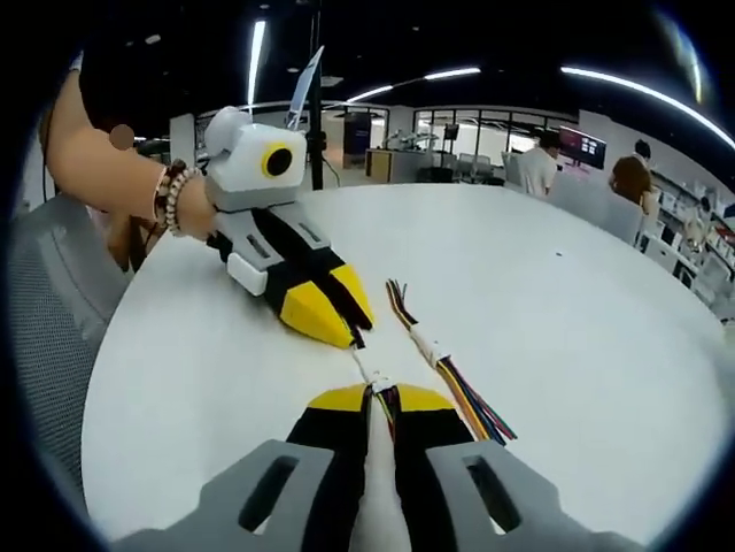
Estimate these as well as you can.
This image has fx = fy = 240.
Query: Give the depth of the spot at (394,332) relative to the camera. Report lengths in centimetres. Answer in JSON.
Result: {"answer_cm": 16.7}
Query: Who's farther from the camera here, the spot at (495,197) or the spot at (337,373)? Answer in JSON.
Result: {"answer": "spot at (495,197)"}
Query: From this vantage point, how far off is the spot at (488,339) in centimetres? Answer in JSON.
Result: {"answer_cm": 16.1}
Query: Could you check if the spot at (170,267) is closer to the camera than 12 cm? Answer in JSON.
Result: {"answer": false}
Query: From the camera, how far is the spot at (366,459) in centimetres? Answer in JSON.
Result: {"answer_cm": 9.1}
